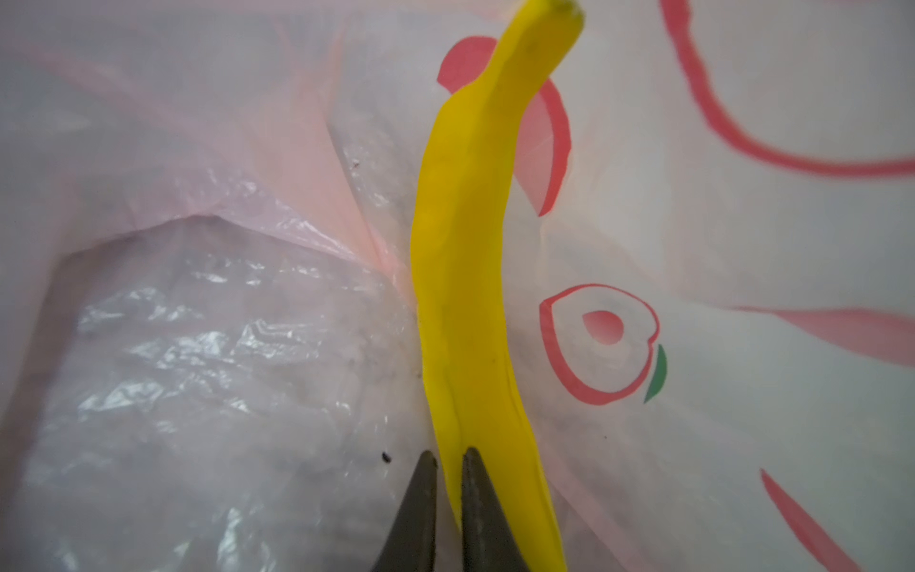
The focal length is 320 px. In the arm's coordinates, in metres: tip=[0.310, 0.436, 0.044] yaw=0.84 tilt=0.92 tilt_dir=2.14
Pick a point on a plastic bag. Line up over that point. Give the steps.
Plastic bag: pixel (141, 104)
Spot straight below the gripper: (426, 460)
Gap right in the image ≈ -0.113 m
Gap up in the image ≈ 0.112 m
Image right, in the arm's axes = (cos(yaw), sin(yaw)) = (cos(0.84), sin(0.84)) = (0.667, 0.745)
Image up, in the arm's axes = (-sin(yaw), cos(yaw)) = (-0.745, 0.667)
Move = gap right × image right + gap up × image up = -0.113 × (0.667, 0.745) + 0.112 × (-0.745, 0.667) = (-0.159, -0.009) m
New position = tip + move = (0.310, 0.436) + (-0.159, -0.009) = (0.151, 0.427) m
Distance to move = √((-0.159)² + (-0.009)²) = 0.159 m
Lined up before moving (within 0.02 m)? 0.159 ≥ 0.02, so no
